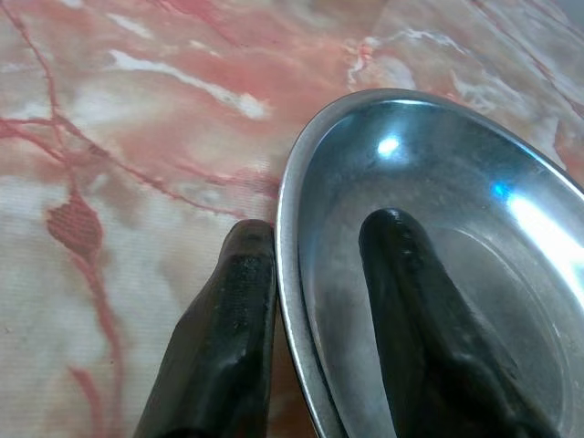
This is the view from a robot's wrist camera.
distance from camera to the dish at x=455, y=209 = 7.2 inches
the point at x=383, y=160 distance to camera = 6.8 inches
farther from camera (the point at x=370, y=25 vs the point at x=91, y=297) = the point at x=370, y=25
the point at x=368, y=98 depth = 6.0 inches
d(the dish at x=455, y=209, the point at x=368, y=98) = 2.9 inches
